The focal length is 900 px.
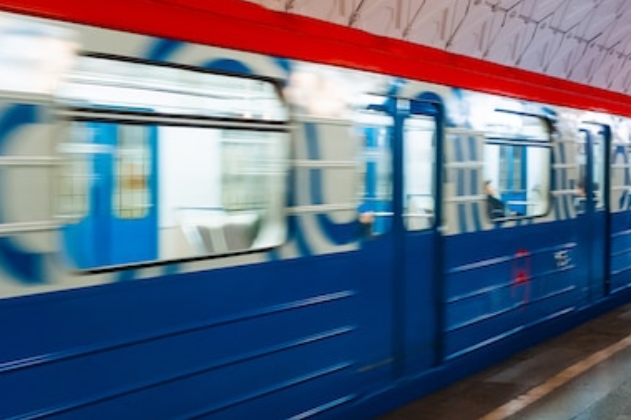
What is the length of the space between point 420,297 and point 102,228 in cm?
274

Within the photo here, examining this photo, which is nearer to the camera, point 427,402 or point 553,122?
point 427,402

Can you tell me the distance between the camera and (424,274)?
6.05m

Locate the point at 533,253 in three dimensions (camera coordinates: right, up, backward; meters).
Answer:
(1.89, -0.37, -7.68)

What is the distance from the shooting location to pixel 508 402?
609cm

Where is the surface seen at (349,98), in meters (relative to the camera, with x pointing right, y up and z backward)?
(0.20, 0.65, -5.22)

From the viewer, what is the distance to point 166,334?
399 centimetres

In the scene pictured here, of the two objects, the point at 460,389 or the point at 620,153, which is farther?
the point at 620,153

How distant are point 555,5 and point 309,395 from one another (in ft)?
21.7

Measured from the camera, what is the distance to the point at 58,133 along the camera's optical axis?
3493mm

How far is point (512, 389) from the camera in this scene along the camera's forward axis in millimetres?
6442

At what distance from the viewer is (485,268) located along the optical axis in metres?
6.84

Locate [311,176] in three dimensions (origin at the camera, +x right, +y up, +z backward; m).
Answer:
(-0.02, 0.18, -4.87)

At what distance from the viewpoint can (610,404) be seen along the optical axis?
6005mm

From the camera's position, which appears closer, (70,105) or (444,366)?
(70,105)

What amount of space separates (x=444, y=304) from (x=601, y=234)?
3684 millimetres

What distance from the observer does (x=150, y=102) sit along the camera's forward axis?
389 cm

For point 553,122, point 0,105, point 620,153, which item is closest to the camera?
point 0,105

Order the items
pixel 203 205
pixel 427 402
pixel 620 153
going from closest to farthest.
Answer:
1. pixel 203 205
2. pixel 427 402
3. pixel 620 153

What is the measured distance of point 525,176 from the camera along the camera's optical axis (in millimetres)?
7720

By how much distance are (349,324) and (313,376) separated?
1.48ft

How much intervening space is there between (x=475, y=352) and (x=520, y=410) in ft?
3.26

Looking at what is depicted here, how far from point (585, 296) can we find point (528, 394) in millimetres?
3005
